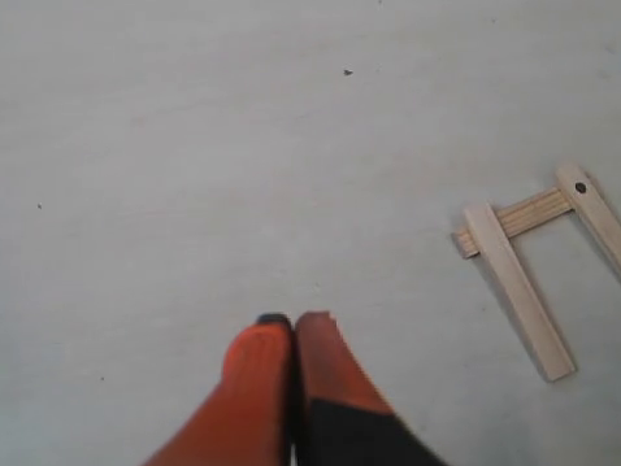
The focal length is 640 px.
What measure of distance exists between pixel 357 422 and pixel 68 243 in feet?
1.066

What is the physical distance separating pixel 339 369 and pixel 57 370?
0.290 meters

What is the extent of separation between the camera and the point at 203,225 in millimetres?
389

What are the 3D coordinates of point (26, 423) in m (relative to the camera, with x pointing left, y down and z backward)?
(0.145, 0.097, -0.332)

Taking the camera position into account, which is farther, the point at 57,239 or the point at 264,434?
the point at 57,239

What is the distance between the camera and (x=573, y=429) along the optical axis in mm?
375

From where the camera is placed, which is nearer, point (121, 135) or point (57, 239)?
point (57, 239)

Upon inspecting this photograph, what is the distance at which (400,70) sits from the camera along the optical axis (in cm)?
45.9

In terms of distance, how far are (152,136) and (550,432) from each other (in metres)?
0.293

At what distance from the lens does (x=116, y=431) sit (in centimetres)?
33.7

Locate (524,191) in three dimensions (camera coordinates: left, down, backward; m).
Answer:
(-0.143, -0.028, -0.434)

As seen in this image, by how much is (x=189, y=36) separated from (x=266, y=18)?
2.34 inches

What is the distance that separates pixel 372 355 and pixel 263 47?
22.6cm

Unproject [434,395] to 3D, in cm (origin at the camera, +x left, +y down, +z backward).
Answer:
(-6.9, 9.1, -37.0)

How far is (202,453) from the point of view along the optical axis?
0.074 metres

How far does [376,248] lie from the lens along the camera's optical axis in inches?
15.77

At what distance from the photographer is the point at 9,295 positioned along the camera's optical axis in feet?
1.164

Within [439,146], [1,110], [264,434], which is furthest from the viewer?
[439,146]

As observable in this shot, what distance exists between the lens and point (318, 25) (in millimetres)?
464

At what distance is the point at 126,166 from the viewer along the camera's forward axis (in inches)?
15.58

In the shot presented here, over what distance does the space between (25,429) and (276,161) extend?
0.681 feet

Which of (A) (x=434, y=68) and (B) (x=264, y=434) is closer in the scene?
(B) (x=264, y=434)

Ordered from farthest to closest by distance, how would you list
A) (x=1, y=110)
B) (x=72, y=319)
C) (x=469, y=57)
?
(x=469, y=57) > (x=1, y=110) > (x=72, y=319)
